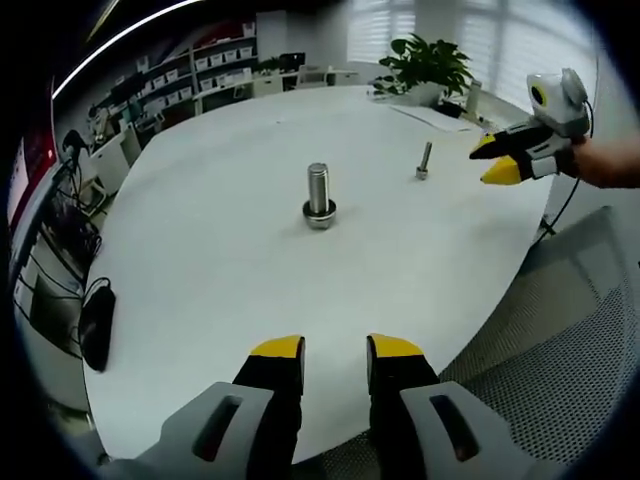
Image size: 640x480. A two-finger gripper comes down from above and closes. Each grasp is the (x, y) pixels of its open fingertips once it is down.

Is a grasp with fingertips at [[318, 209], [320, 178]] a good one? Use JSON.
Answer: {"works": true}

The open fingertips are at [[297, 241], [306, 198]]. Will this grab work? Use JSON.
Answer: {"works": false, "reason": "finger_hits_object"}

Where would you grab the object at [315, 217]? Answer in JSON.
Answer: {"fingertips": [[301, 210], [333, 178]]}

